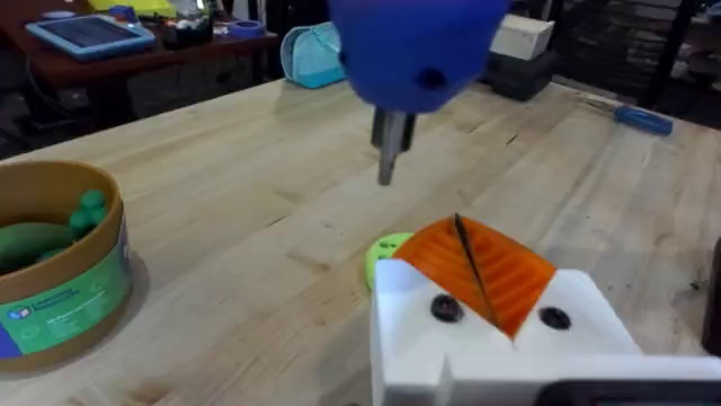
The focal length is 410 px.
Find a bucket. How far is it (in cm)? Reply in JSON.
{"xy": [56, 265], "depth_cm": 25.3}
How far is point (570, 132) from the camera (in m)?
0.665
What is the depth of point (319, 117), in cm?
63.7
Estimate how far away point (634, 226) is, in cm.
47.8
